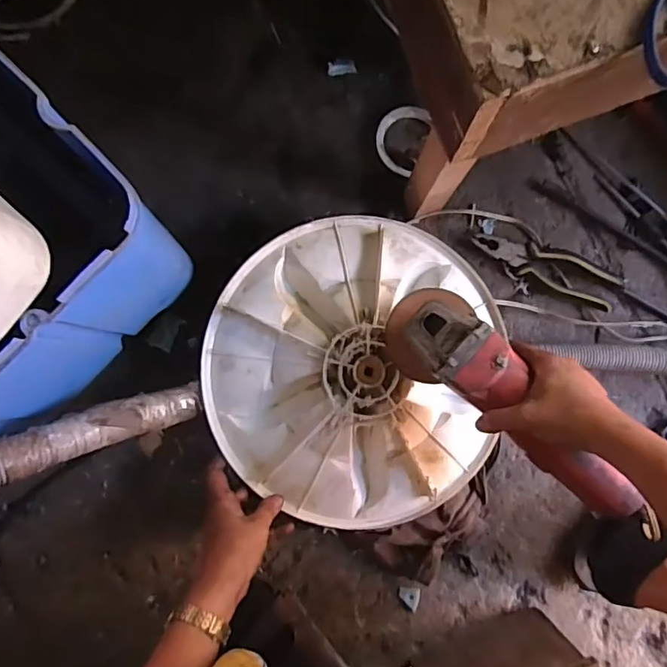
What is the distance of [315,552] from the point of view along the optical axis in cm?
59.6

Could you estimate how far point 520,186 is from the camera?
0.645 metres

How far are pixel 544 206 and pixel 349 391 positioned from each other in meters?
0.356

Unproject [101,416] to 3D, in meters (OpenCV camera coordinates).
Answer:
(-0.206, 0.076, 0.471)

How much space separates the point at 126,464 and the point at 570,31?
590mm

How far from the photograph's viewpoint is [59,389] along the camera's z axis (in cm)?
50.2

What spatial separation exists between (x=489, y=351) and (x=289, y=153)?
36.3 centimetres

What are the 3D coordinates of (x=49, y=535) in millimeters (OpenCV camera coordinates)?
(-317, 230, 587)

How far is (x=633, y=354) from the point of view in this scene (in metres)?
0.587

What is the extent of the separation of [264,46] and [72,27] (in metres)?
0.227

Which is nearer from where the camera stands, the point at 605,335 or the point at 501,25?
the point at 501,25

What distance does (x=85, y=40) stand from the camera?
660 millimetres

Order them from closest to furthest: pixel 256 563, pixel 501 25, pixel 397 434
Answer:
pixel 501 25, pixel 256 563, pixel 397 434

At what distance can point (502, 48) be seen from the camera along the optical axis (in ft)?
1.024

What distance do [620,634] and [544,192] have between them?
57.5cm

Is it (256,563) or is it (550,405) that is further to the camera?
(256,563)

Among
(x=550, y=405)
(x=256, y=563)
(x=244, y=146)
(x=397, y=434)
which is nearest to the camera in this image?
(x=550, y=405)

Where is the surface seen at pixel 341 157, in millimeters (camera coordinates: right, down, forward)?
(13, -216, 645)

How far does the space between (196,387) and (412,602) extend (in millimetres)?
363

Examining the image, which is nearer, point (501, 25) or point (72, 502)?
point (501, 25)

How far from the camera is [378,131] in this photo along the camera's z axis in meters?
0.637

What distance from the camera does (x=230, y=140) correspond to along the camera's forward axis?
0.653m

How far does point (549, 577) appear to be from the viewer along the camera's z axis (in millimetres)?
602
